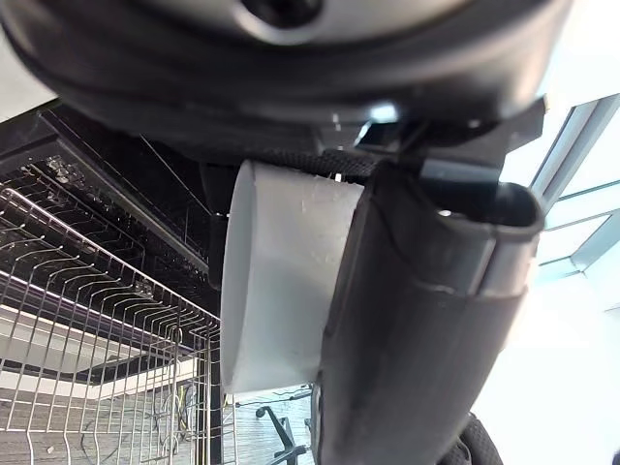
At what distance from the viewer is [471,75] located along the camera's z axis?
0.152 ft

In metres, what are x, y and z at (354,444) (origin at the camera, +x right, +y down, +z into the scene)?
(0.007, 0.048, 0.072)

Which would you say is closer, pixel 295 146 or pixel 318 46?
pixel 318 46

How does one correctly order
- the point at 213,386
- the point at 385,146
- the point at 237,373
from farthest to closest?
the point at 213,386
the point at 237,373
the point at 385,146

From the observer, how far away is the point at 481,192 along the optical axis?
5.7cm

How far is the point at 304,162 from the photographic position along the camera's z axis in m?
0.10

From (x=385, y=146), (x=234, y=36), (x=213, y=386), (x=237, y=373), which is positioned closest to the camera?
(x=234, y=36)

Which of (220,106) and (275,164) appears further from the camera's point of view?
(275,164)

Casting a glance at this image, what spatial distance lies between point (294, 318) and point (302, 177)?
0.151 feet

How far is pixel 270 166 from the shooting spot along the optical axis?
0.321ft

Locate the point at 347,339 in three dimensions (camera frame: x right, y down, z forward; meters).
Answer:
(0.005, 0.022, 0.067)

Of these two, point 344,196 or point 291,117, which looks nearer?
point 291,117

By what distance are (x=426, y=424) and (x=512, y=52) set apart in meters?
0.07

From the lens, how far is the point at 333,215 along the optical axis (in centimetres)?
9.7

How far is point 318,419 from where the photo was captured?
83mm

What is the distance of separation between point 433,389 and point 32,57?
9.2 centimetres

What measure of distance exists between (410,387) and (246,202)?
75mm

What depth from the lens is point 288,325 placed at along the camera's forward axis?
9.1 centimetres

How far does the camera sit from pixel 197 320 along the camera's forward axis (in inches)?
21.99

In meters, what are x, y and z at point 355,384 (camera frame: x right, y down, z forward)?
(0.007, 0.032, 0.067)

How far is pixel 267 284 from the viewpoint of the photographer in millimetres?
87

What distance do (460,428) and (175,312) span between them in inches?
21.23

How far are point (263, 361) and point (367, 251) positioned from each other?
55 mm
